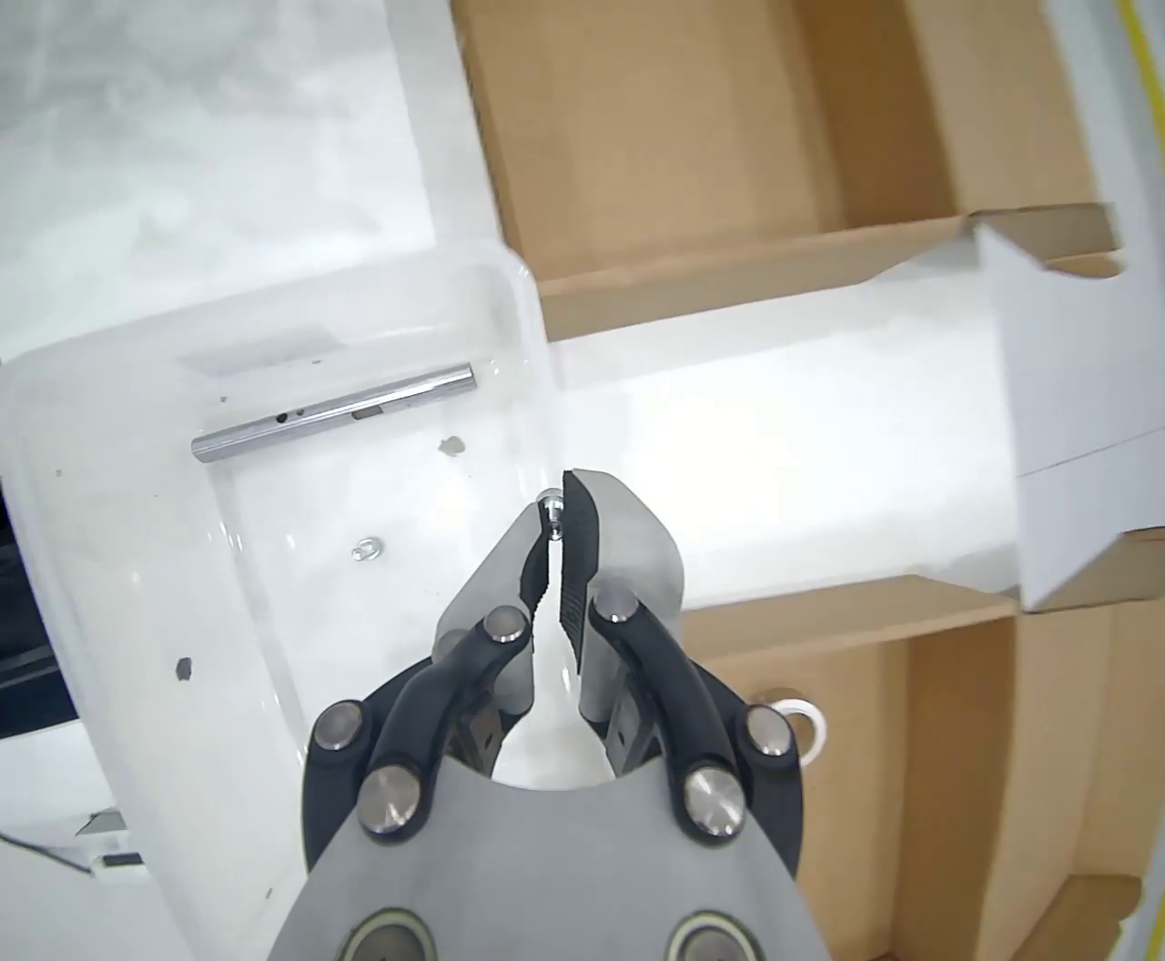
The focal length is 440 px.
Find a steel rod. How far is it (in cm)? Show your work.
Pixel: (330, 413)
Opposite edges: (192, 451), (474, 375)
Apparent span = √((474 - 192)² + (451 - 375)²) = 292 px
Real span ≈ 15.7 cm
Depth = focal length × real span / apparent span = 440 × 15.7 / 292 = 23.7 cm
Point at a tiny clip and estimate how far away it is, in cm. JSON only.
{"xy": [365, 549], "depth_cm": 24.7}
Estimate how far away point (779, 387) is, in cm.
26.4
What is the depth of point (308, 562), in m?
0.244
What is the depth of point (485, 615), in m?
0.089
